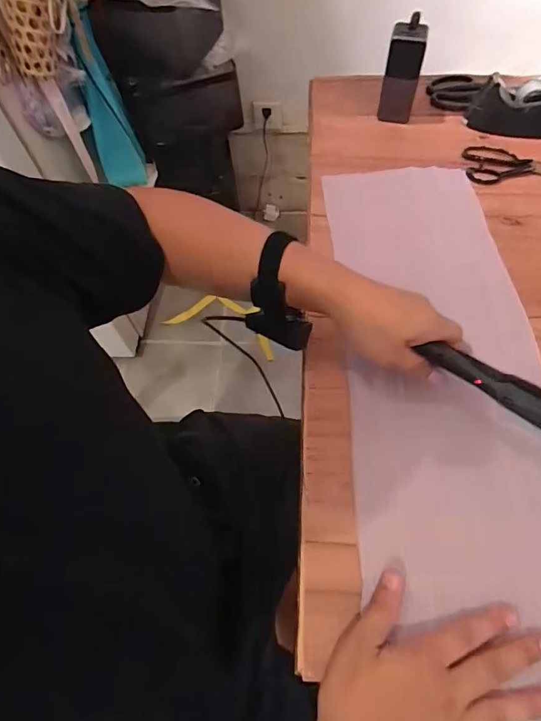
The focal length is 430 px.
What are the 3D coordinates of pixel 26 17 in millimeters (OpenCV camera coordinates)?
(-379, -536, 655)

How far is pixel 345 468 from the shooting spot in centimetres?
43.3

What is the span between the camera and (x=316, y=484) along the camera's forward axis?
0.43 m

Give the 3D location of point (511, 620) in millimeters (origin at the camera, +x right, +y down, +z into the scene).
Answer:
(194, 207, 353)

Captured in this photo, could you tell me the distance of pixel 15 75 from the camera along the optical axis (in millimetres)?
719

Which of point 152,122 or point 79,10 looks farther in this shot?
point 152,122

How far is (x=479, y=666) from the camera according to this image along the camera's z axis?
33.6 cm

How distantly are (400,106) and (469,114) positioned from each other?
114mm

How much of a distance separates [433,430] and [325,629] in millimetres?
209

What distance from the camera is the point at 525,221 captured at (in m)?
0.58

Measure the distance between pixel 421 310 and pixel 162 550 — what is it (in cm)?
39.1

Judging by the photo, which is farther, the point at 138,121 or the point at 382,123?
the point at 138,121

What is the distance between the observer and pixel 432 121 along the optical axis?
70.6 centimetres

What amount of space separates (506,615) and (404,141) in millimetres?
649

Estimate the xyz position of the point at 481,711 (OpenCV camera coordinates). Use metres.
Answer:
(0.156, 0.259, 0.330)

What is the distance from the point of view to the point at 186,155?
104.2 centimetres

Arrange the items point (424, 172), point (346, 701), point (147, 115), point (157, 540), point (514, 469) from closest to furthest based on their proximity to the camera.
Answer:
point (346, 701) → point (514, 469) → point (157, 540) → point (424, 172) → point (147, 115)

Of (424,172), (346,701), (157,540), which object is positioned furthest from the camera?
(424,172)

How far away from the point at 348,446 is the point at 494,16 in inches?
47.97

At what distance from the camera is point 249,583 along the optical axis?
56.1 centimetres

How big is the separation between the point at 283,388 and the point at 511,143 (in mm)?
834

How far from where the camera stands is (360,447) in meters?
0.44

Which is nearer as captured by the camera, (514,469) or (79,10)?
(514,469)
